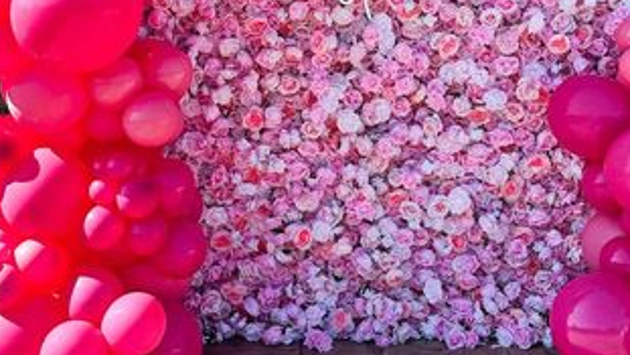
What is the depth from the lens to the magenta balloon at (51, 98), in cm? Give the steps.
Edges: (5, 101), (89, 101)
Real span across the line of sight ≈ 31.2 cm
Span in the image = 89 − 5 = 84 px
Focal length ≈ 1140 px
Distance from the camera = focal length × real span ÷ span in the image = 1140 × 31.2 ÷ 84 = 423.4 cm
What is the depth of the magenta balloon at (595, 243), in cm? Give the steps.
Edges: (617, 222), (585, 265)
Real span across the line of sight ≈ 22.9 cm
Span in the image = √((617 − 585)² + (265 − 222)²) = 54 px
Distance from the camera = focal length × real span ÷ span in the image = 1140 × 22.9 ÷ 54 = 483.4 cm
